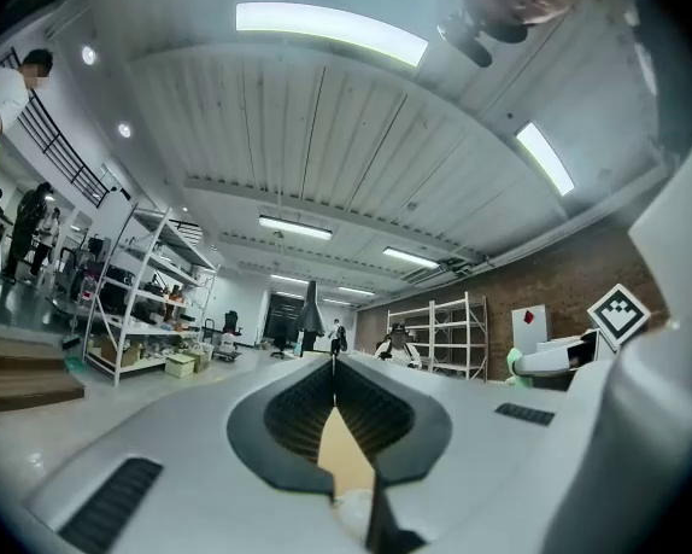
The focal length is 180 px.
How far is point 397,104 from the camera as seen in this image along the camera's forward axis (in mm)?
1268

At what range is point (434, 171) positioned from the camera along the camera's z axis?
1.959 meters

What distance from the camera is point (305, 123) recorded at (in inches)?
60.15

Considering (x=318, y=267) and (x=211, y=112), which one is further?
(x=318, y=267)

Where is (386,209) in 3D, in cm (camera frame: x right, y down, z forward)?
(65.6, -107.5, 278.1)

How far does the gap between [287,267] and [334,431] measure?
5.310 m

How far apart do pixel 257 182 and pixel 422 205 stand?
2571mm

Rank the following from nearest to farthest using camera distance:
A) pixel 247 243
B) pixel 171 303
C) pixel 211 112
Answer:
pixel 211 112 < pixel 171 303 < pixel 247 243

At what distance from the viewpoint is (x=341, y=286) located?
5.717 meters

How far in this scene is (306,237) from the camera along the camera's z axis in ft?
12.870

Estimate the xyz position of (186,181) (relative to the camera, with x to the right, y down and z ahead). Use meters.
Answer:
(-2.627, -1.554, 2.146)

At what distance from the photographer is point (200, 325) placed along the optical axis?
2.931 metres

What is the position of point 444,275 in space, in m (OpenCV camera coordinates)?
(2.496, -0.010, 4.378)

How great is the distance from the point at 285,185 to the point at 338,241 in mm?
1813

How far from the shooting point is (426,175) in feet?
6.694

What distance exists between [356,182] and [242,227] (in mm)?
2866

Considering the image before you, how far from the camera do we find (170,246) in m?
2.286

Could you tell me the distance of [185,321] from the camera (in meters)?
2.470

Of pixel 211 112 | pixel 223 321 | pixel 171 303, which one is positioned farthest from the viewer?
pixel 223 321

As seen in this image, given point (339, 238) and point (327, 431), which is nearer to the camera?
point (327, 431)

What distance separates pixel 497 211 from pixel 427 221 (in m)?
1.162

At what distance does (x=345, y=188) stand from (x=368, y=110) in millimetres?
1150

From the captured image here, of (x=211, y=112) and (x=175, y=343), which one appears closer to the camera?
(x=211, y=112)
